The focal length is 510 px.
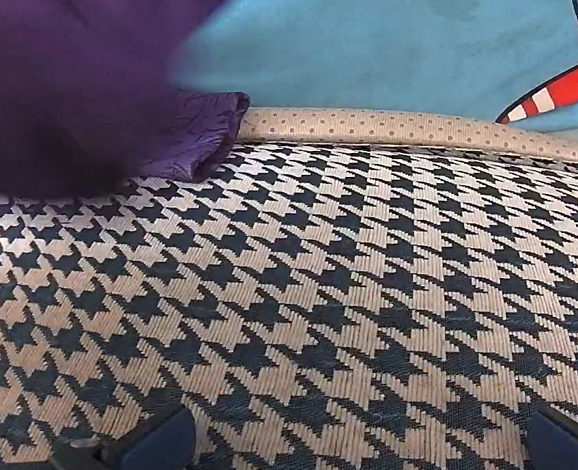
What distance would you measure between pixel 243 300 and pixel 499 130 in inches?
8.95

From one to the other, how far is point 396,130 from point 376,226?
0.382ft

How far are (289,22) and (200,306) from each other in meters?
0.236

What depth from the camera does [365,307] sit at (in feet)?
0.620

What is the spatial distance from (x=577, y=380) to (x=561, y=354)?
13 millimetres

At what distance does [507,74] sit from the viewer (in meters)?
0.328

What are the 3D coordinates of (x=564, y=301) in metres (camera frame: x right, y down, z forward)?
(0.111, 0.025, 0.184)

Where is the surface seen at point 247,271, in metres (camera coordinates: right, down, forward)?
(-0.017, 0.015, 0.211)

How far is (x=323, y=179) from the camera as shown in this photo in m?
0.280

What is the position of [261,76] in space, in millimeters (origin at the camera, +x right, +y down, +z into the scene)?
(-22, -114, 355)

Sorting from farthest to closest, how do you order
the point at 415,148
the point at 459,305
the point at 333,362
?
1. the point at 415,148
2. the point at 459,305
3. the point at 333,362

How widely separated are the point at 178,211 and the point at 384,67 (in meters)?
0.183

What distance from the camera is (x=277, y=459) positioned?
0.447ft

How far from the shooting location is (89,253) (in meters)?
0.227

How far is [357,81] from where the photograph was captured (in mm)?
347

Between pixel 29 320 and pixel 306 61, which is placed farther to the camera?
pixel 306 61

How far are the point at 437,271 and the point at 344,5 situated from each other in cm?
22.3

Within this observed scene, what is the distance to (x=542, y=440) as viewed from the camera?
11.3 cm

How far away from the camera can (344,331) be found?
0.179 metres

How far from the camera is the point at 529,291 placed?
19.1 cm

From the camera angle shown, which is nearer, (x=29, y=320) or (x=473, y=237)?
(x=29, y=320)

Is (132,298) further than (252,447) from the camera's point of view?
Yes

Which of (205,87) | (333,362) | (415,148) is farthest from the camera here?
(205,87)
